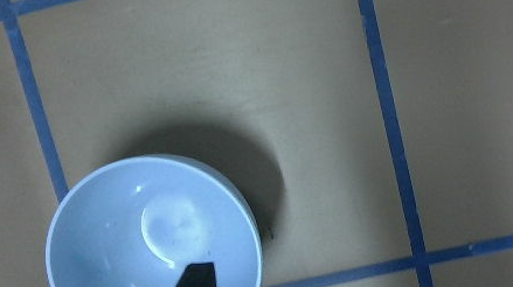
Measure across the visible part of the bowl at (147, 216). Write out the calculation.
Actual size ≈ 13.3 cm
Edges: (46, 247), (261, 253)
Apparent size = √((261 − 46)² + (253 − 247)²) = 215 px
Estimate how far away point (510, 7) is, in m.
0.363
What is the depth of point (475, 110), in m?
0.373
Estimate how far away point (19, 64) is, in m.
0.371
